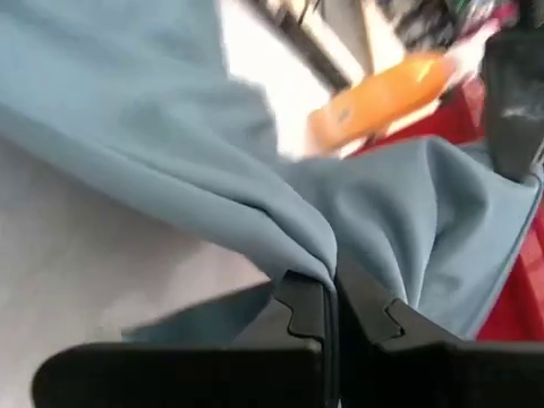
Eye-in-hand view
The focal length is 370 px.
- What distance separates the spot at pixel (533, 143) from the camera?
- 19.0 cm
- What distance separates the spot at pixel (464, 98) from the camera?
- 42.2 cm
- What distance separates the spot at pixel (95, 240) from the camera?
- 24.6 cm
